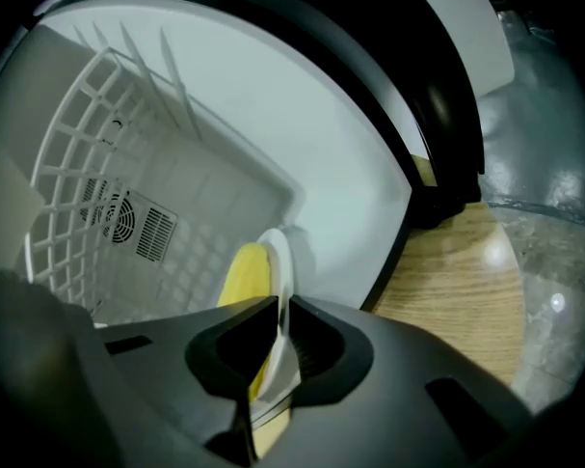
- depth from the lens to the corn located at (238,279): 0.13 m
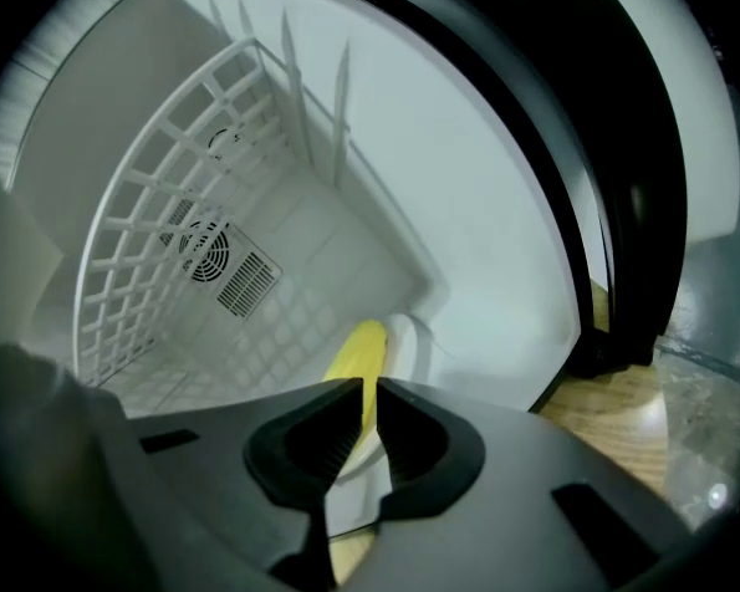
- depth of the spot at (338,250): 0.24 m
